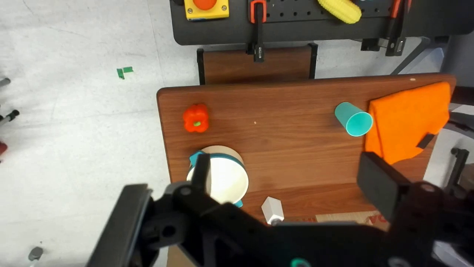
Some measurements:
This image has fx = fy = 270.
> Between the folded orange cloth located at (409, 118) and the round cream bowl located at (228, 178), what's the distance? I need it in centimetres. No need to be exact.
roughly 42 centimetres
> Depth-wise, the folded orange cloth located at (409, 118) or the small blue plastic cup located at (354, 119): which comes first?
The small blue plastic cup is in front.
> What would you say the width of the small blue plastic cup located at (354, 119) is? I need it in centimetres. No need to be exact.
Close to 5 centimetres.
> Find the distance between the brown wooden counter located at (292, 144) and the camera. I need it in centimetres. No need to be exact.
It's roughly 61 centimetres from the lens.
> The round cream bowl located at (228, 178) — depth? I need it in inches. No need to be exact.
23 inches, roughly.
